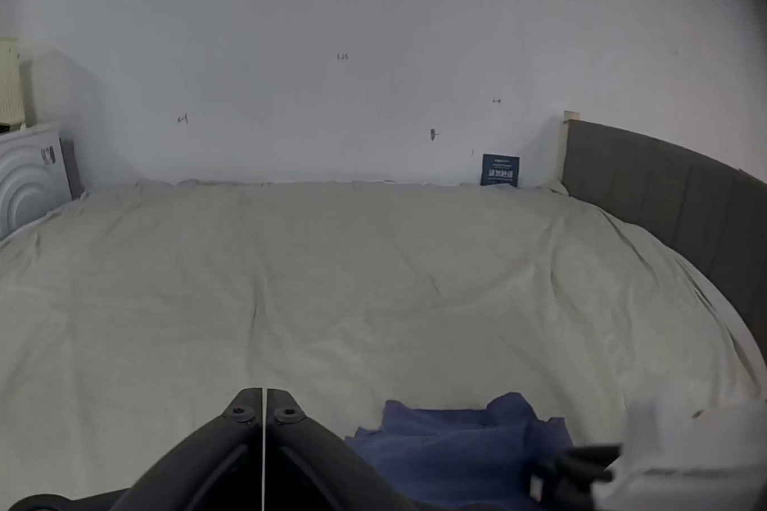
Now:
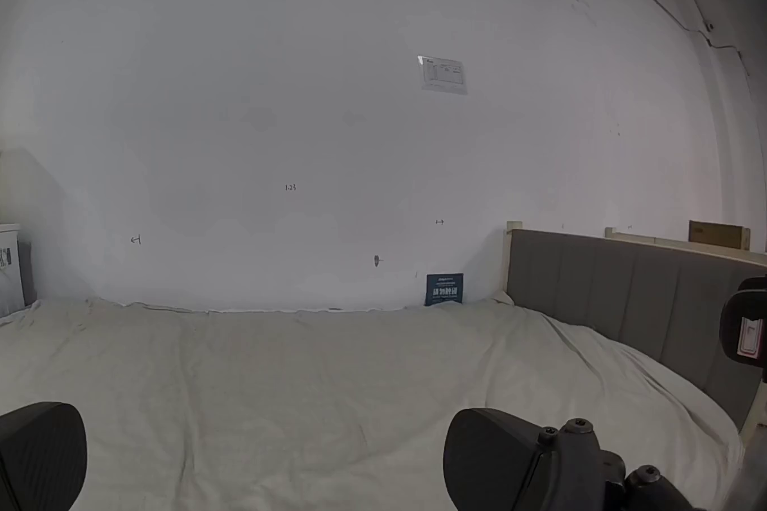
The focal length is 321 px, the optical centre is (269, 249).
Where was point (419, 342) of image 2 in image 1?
[479, 212]
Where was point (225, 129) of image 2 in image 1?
[269, 0]
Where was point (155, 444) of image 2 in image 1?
[222, 294]
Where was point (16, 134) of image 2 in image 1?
[46, 39]
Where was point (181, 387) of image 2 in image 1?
[244, 242]
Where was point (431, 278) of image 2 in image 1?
[487, 158]
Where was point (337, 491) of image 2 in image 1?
[416, 335]
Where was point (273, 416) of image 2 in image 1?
[342, 265]
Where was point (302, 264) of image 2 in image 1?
[357, 134]
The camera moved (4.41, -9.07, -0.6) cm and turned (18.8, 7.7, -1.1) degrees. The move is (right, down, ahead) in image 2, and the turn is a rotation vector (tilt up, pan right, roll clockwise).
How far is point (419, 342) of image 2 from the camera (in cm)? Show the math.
Match in image 1: (479, 212)
Lens distortion: too large to triangulate
Depth ≈ 79.3 cm
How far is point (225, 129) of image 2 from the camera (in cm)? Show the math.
Match in image 1: (269, 0)
Lens distortion: too large to triangulate
Depth ≈ 119.1 cm
